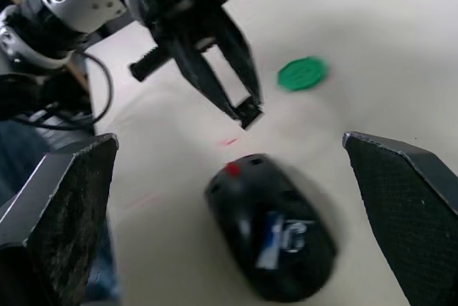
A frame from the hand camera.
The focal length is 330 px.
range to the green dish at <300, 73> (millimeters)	317
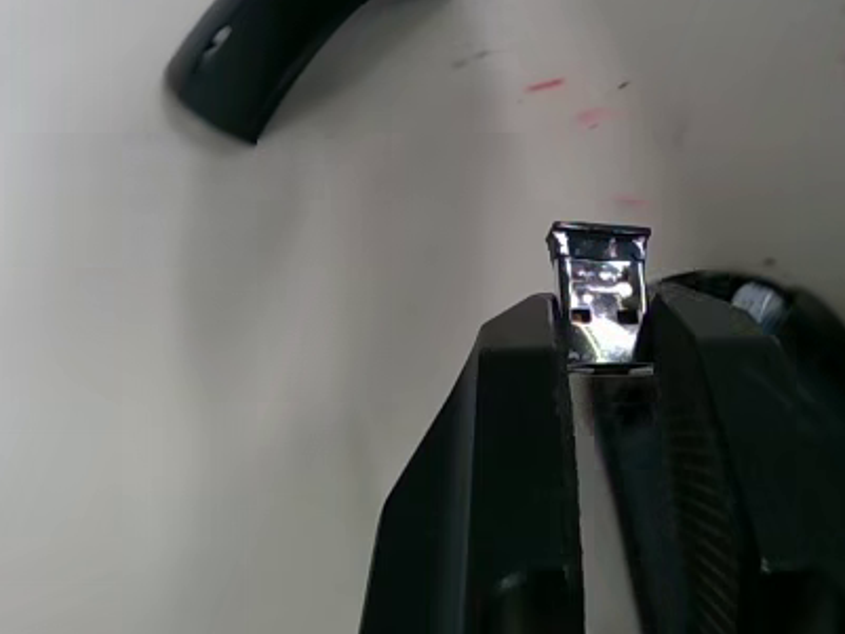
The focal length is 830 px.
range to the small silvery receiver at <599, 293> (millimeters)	102
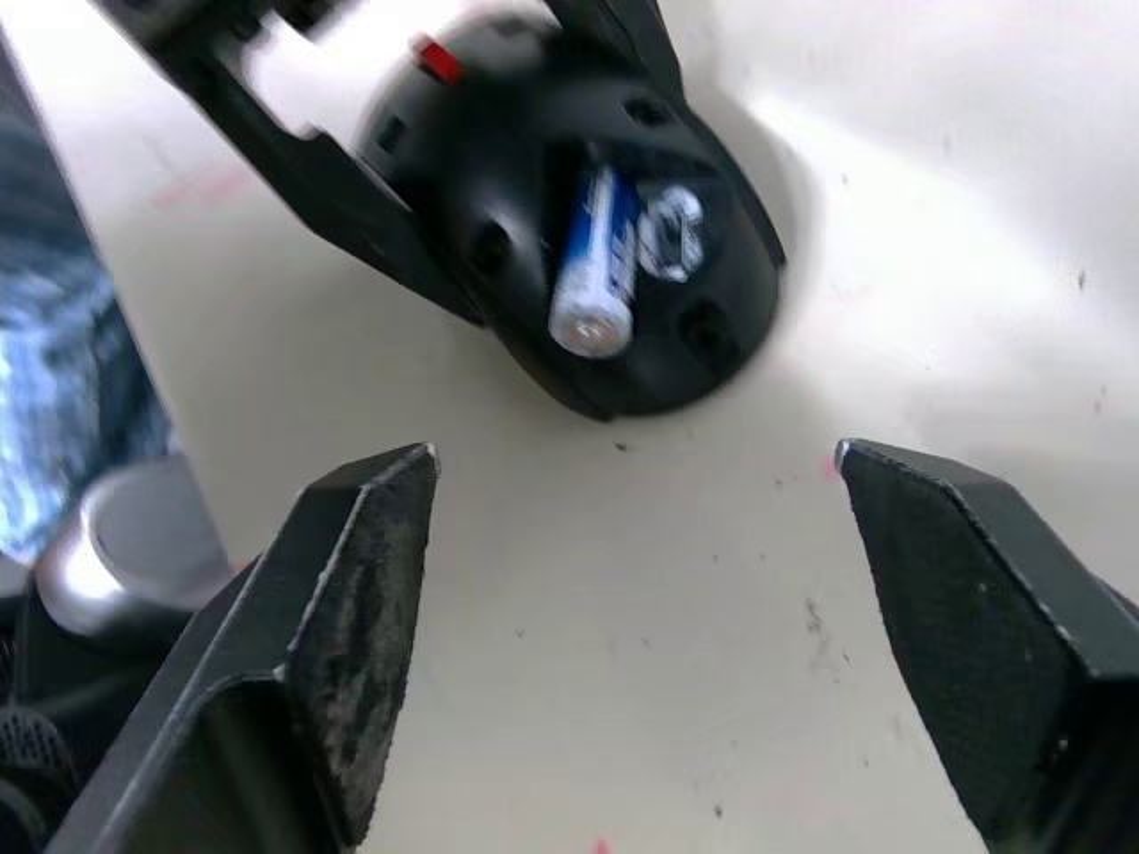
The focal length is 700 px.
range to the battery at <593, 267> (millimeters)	127
